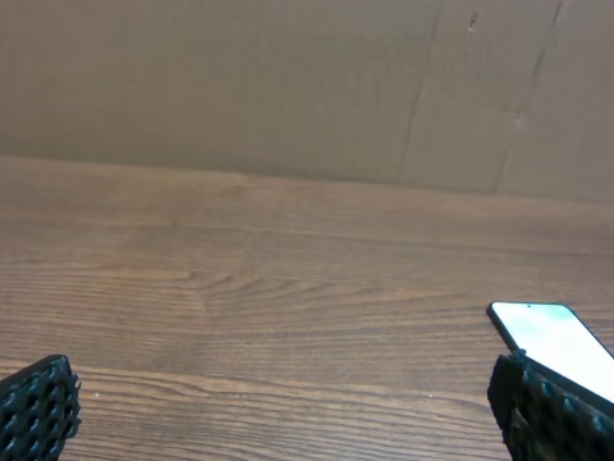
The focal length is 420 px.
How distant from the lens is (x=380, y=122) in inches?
23.20

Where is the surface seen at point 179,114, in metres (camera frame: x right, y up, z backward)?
(-0.182, 0.165, -0.581)

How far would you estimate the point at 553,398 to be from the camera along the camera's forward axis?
79mm

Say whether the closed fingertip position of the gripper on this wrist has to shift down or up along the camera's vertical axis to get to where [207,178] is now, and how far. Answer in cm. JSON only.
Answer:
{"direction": "up", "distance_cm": 10.8}

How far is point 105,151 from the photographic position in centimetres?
60.9

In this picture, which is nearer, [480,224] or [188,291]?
[188,291]

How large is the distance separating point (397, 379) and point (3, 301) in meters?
0.328

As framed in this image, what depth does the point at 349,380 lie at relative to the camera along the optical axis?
1.003 feet

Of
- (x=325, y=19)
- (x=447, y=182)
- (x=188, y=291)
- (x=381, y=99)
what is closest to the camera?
(x=188, y=291)

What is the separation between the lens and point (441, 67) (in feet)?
1.818

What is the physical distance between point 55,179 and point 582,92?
2.339ft

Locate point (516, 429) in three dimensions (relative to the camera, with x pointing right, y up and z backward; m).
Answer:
(0.044, -0.042, -0.091)

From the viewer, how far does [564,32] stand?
0.538 metres

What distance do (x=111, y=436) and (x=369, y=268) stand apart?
0.277 meters

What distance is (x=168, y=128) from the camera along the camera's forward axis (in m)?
0.591

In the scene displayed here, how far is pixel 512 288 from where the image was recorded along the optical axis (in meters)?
0.430

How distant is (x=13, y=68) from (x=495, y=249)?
679 millimetres

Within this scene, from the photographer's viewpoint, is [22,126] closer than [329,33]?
No

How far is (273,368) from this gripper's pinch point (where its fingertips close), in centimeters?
22.3

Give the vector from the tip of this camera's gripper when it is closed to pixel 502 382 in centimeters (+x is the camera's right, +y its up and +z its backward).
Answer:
(5.2, 0.0, -0.1)

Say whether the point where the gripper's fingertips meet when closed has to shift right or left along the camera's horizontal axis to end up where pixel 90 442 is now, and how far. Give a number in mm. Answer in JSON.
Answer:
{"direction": "left", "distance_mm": 123}

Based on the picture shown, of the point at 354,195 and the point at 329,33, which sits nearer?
the point at 329,33

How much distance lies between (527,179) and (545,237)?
0.451 feet

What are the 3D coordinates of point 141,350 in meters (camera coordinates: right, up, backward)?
(-0.126, -0.091, -0.305)

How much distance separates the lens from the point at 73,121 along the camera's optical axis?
58.6 cm

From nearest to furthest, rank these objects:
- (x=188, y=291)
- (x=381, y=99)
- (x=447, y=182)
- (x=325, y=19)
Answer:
(x=188, y=291)
(x=325, y=19)
(x=381, y=99)
(x=447, y=182)

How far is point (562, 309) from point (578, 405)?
0.370 meters
